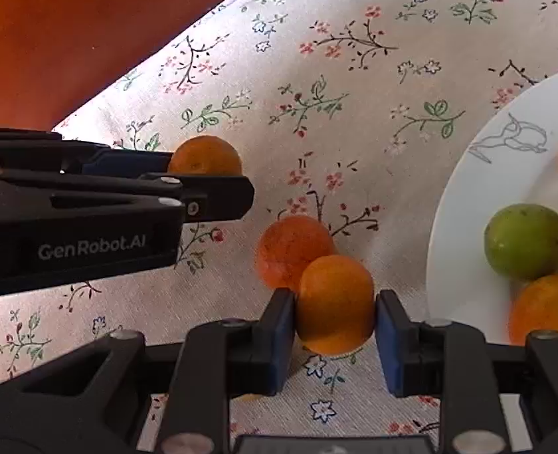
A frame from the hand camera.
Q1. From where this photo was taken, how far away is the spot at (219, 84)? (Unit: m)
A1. ~0.295 meters

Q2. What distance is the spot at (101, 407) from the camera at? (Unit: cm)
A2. ~6.7 centimeters

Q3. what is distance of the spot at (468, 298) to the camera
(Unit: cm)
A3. ~16.3 centimeters

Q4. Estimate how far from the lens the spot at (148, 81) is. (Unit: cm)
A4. ~31.9 centimeters

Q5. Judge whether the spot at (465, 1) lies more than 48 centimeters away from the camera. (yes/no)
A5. no

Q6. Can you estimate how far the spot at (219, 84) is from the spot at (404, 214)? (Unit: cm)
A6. ~15.1 centimeters

